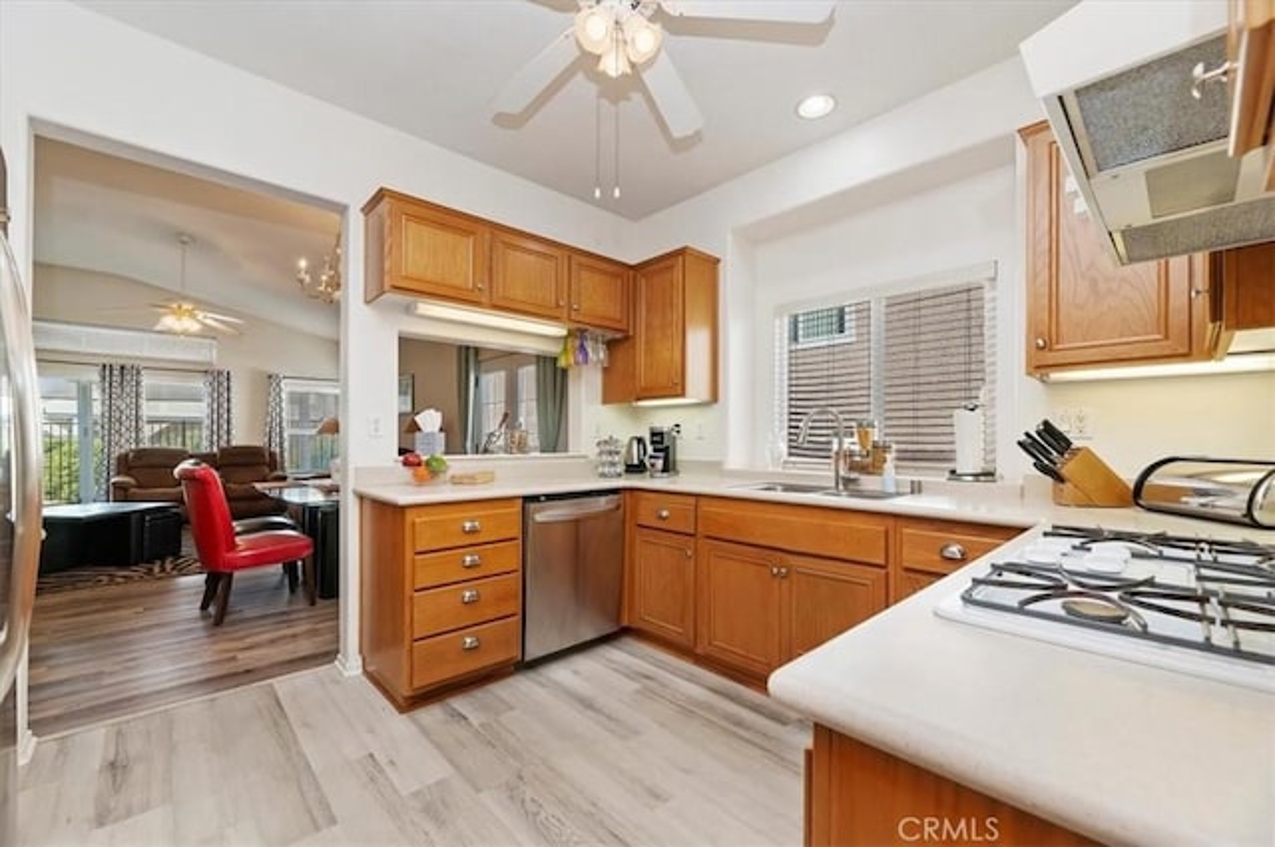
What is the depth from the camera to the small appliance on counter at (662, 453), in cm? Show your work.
Edge pixels: (663, 427), (662, 474)
Real size parallel to the image plane ≈ 30.3 cm
Size in the image = √((663 - 662)² + (474 - 427)²) = 47 px
Focal length ≈ 540 px
Distance = focal length · real size / size in the image = 540 · 30.3 / 47 = 348.1 cm
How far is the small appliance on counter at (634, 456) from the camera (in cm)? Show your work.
Edge pixels: (636, 435), (635, 473)
Real size parallel to the image plane ≈ 24.5 cm
Size in the image = √((636 - 635)² + (473 - 435)²) = 38 px
Distance = focal length · real size / size in the image = 540 · 24.5 / 38 = 348.2 cm
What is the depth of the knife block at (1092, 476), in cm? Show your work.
Edge pixels: (1052, 489), (1131, 489)
Real size parallel to the image plane ≈ 27.3 cm
Size in the image = 1131 - 1052 = 79 px
Distance = focal length · real size / size in the image = 540 · 27.3 / 79 = 186.6 cm
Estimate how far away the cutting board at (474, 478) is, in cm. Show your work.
Edge pixels: (448, 478), (495, 476)
Real size parallel to the image plane ≈ 24.8 cm
Size in the image = √((495 - 448)² + (478 - 476)²) = 47 px
Distance = focal length · real size / size in the image = 540 · 24.8 / 47 = 284.9 cm
